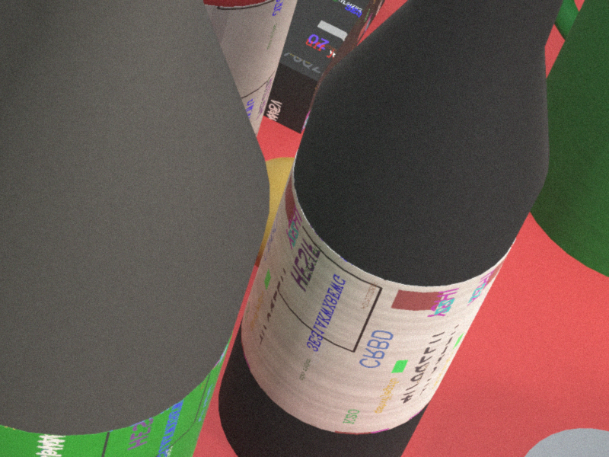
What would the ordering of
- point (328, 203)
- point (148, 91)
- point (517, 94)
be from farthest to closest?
point (328, 203) → point (517, 94) → point (148, 91)

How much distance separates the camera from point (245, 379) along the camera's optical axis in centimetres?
50.4

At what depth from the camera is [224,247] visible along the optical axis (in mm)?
329

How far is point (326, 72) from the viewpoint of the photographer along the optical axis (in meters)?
0.592

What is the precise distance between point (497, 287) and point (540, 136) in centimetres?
17.3

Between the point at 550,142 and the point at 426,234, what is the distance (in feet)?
0.589

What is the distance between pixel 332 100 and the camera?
421mm

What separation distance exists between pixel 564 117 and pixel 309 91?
0.084 m

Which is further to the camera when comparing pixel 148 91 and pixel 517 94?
pixel 517 94

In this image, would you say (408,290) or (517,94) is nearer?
(517,94)

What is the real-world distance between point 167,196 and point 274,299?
0.525ft

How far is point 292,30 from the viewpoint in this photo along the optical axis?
591 millimetres

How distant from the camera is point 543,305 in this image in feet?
1.915

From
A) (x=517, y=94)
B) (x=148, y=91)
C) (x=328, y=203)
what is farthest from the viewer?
(x=328, y=203)

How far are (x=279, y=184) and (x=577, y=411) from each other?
0.394 ft

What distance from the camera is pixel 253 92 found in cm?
53.8

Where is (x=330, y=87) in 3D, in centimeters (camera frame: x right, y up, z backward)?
(0.6, 3.4, -42.4)

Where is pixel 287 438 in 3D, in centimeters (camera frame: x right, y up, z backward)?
(-0.5, -6.0, -50.2)

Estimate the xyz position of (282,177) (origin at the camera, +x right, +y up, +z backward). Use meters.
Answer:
(-0.007, 0.016, -0.545)

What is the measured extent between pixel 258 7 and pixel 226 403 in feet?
0.386

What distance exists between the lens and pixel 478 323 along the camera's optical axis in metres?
0.574

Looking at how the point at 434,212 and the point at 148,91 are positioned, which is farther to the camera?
the point at 434,212

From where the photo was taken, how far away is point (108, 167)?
0.304 metres
